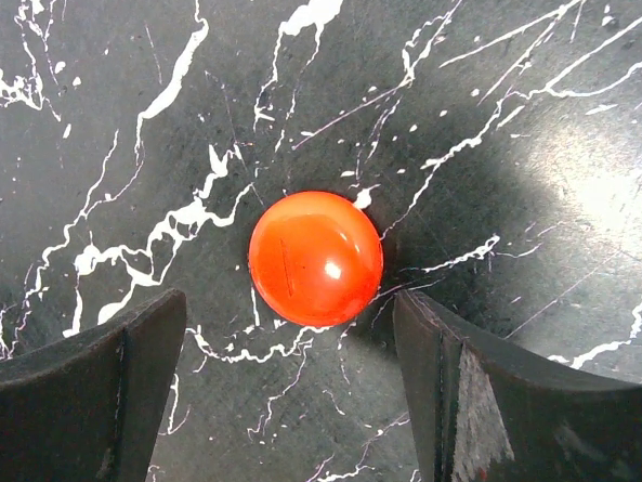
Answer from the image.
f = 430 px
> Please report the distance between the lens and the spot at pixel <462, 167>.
about 142 mm
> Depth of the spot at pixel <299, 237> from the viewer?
about 143 mm
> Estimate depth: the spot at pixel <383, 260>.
about 159 mm
